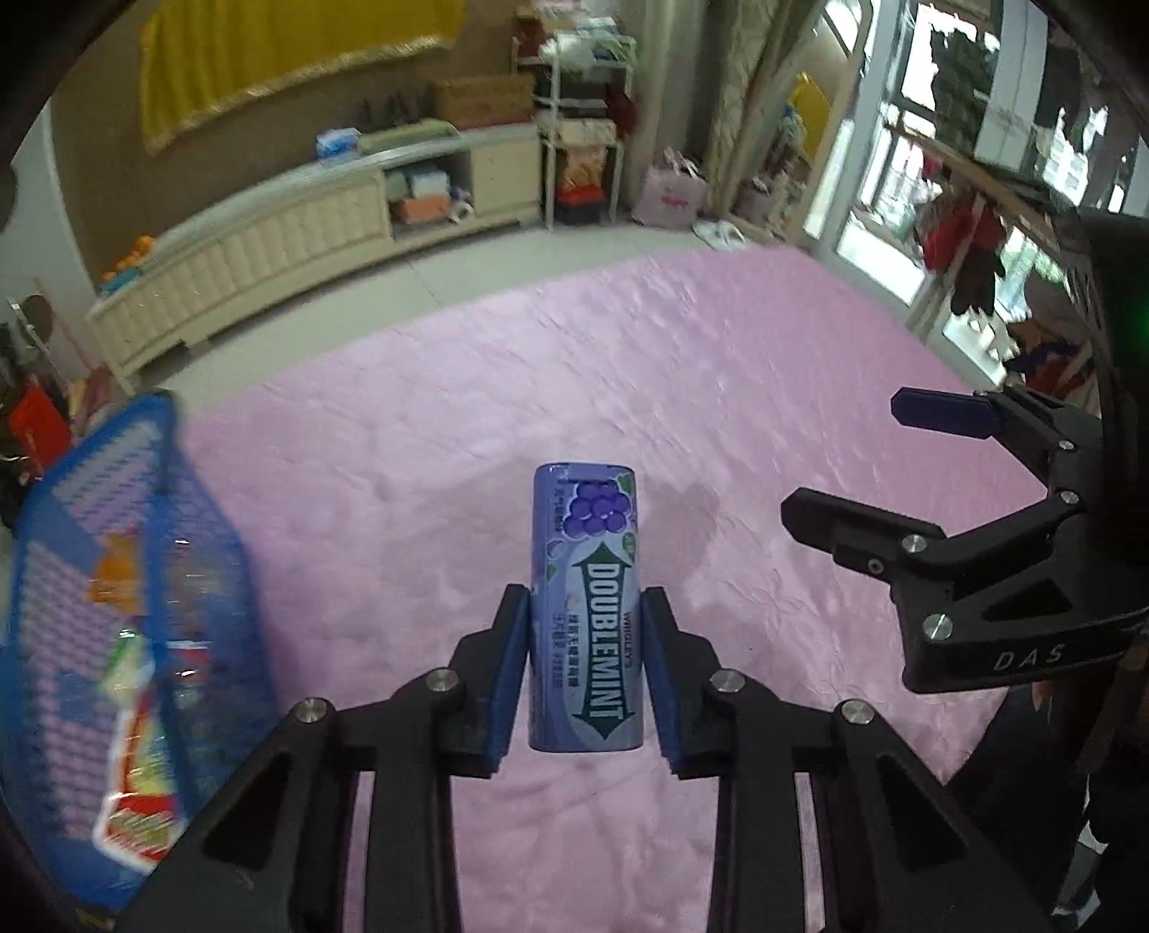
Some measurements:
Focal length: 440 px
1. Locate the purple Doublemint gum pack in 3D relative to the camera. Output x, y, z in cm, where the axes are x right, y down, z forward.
(0.2, 3.3, 10.7)
